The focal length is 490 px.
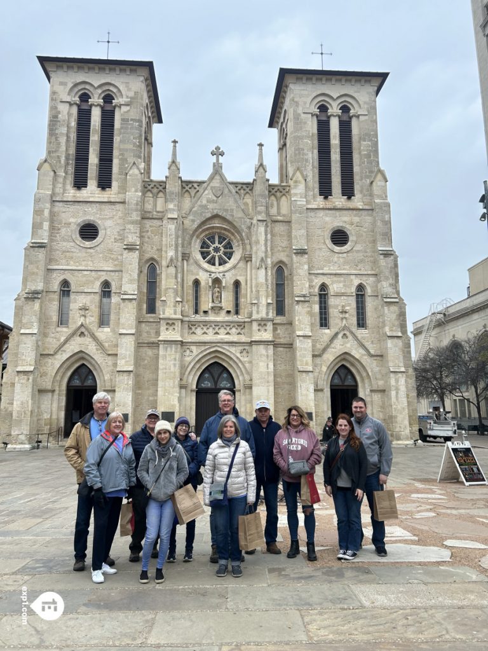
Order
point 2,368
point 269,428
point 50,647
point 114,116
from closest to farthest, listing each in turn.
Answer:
point 50,647, point 269,428, point 114,116, point 2,368

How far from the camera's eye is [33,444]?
24.5 meters

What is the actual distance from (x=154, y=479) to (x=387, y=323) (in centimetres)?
2306

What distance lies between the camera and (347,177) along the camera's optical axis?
2998 centimetres

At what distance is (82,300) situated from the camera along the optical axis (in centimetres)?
2656

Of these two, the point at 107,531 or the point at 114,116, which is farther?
the point at 114,116

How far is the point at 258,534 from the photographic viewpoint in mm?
5840

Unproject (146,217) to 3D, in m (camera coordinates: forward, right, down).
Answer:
(27.81, -5.55, -6.16)

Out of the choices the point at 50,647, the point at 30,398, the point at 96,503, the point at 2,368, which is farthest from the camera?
the point at 2,368

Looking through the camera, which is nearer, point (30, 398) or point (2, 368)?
point (30, 398)

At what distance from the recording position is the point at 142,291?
27250mm

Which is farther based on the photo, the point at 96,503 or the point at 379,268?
the point at 379,268

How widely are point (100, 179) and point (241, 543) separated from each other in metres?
26.8

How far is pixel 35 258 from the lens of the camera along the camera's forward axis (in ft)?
85.3

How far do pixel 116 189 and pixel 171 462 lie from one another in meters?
25.3

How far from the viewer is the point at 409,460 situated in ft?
62.9

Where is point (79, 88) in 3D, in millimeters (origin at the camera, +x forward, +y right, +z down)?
(29516, -9955, -14328)

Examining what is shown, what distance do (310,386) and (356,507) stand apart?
19.6 meters

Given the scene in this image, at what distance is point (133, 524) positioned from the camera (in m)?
6.18

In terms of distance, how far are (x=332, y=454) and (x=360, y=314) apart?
73.3ft

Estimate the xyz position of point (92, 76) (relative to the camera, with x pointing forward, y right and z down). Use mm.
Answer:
(29578, -9168, -15050)

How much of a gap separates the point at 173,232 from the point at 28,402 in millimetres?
11462

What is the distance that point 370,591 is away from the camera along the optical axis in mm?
5023
